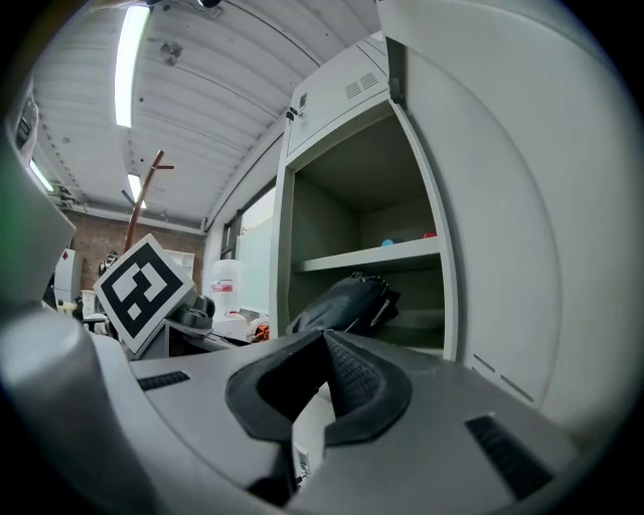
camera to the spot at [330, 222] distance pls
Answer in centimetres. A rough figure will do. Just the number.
46

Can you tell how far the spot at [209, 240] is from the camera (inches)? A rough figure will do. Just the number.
126

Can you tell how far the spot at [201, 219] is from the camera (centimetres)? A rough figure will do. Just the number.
343

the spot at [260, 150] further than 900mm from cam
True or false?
true

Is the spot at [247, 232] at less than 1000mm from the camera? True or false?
false

